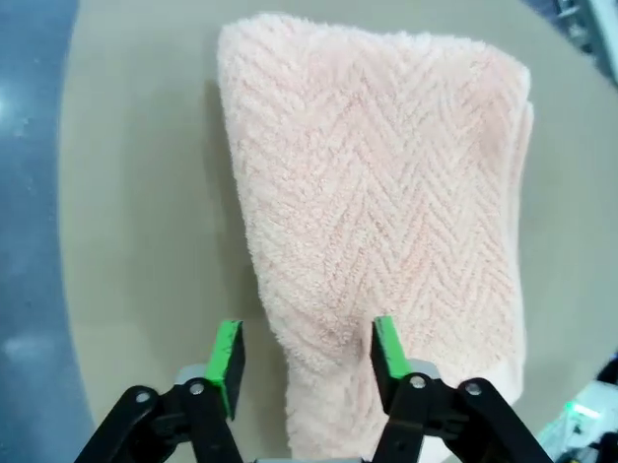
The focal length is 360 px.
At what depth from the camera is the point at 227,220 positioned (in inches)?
7.72

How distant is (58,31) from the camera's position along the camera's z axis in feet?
0.501

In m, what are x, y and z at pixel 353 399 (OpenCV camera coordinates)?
(0.023, 0.087, 0.171)

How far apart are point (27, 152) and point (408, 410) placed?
21.8cm

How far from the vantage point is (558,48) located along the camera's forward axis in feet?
1.353

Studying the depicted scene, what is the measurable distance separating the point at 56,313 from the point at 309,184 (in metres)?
0.154

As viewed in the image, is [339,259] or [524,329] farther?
[524,329]

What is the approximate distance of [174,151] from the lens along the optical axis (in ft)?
0.600

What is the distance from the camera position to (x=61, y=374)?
0.522 ft

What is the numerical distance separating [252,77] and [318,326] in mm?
116

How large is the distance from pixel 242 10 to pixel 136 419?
0.745 feet

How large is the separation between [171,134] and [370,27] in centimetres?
17.1

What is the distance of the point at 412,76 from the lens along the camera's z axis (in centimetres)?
16.5

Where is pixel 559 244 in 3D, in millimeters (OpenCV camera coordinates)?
(307, 15, 364)

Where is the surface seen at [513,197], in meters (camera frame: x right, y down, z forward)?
(0.131, -0.023, 0.204)

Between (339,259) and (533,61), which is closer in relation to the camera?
(339,259)

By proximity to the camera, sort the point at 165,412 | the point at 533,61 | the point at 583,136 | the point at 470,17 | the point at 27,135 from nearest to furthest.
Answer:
the point at 165,412
the point at 27,135
the point at 470,17
the point at 533,61
the point at 583,136

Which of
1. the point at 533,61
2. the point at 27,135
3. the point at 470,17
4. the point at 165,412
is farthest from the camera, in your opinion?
the point at 533,61

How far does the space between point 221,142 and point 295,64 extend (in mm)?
70

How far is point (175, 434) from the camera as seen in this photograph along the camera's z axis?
91mm

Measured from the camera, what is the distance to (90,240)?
163mm

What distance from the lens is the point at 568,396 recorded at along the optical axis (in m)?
0.398

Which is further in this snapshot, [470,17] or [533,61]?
[533,61]
